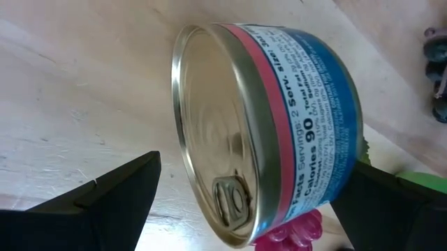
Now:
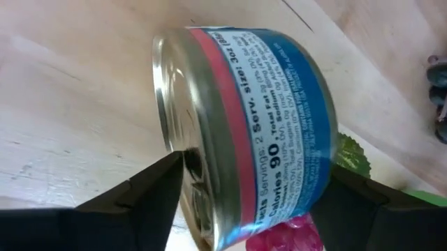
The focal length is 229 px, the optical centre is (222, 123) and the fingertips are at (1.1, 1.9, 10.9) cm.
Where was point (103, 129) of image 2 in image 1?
[84, 114]
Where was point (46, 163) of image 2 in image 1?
[22, 153]
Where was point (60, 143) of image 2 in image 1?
[36, 131]
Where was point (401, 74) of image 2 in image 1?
[397, 49]
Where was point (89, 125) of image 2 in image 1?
[66, 110]
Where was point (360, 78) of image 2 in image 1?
[354, 54]
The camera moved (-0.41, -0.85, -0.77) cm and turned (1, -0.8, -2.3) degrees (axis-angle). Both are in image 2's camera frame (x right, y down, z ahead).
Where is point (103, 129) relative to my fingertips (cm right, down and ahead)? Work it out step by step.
Same point in image 1: (84, 114)
Lens distortion: small
Without the rotation = (84, 114) rotated by (-1, 0.8, 2.3) degrees = (89, 113)
Parallax in y = 113 - 129 = -16 px
Pixels from centre = 113 - 123 = -10 px
Depth = (focal length * move down - pixels from centre * move ahead) / parallax = (229 * (-0.85) - (-10) * (-0.77)) / (-16) = (-194.65 - 7.7) / (-16) = -202.35 / (-16) = 12.6 cm
Right of the camera = (x - centre x) * depth / focal length = (103 - 222) * 12.6 / 229 = -6.5 cm
Down from the camera = (y - centre y) * depth / focal length = (129 - 123) * 12.6 / 229 = 0.3 cm
From the fingertips = (right, down, depth) - fingertips = (-6.5, 0.3, 12.6) - (1.1, 1.9, 10.9) = (-7.6, -1.6, 1.7) cm
Between the fingers? no
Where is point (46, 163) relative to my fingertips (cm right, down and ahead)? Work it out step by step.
Same point in image 1: (22, 153)
Lens distortion: small
Without the rotation = (22, 153) rotated by (-1, 0.8, 2.3) degrees = (26, 149)
Parallax in x = 26 - 46 = -20 px
Pixels from centre = 26 - 222 = -196 px
Depth = (focal length * move right - pixels from centre * move ahead) / parallax = (229 * (-0.41) - (-196) * (-0.77)) / (-20) = (-93.89 - 150.92) / (-20) = -244.81 / (-20) = 12.2 cm
Right of the camera = (x - centre x) * depth / focal length = (46 - 222) * 12.2 / 229 = -9.4 cm
Down from the camera = (y - centre y) * depth / focal length = (163 - 123) * 12.2 / 229 = 2.1 cm
From the fingertips = (right, down, depth) - fingertips = (-9.4, 2.1, 12.2) - (1.1, 1.9, 10.9) = (-10.5, 0.2, 1.3) cm
Between the fingers? no
